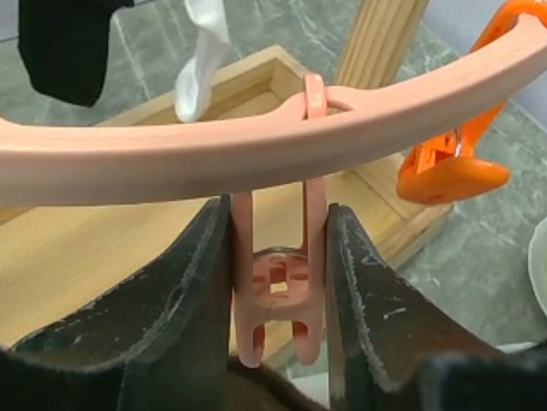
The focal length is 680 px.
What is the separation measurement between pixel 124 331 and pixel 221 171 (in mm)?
39

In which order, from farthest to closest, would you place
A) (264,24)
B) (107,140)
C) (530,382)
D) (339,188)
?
1. (264,24)
2. (339,188)
3. (107,140)
4. (530,382)

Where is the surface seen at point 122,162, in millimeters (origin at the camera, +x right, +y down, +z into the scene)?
(-24, -7, 108)

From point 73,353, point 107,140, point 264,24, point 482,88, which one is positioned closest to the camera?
point 73,353

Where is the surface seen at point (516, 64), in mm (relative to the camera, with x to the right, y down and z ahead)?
(50, -29, 133)

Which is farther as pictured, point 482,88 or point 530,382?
point 482,88

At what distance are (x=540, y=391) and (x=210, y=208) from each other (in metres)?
0.111

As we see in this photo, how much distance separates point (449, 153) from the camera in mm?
181

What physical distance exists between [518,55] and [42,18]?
405 millimetres

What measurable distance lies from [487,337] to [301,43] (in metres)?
0.371

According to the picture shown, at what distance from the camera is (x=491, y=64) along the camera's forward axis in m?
0.131

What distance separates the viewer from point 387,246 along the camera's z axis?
0.544 metres

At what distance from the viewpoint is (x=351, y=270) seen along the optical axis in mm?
104

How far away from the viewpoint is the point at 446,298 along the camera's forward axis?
1.921ft

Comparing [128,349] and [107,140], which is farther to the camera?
[107,140]

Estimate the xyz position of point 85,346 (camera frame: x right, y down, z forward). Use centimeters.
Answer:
(-2.0, 1.5, 7.6)

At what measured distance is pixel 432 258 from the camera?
0.607 meters

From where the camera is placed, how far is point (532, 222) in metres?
0.656

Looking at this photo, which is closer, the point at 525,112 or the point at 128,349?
the point at 128,349

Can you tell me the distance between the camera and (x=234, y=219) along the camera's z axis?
137 millimetres

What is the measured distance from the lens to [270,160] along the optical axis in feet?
0.381

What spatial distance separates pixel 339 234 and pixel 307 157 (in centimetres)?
1.6

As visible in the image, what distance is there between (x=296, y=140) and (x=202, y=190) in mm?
18
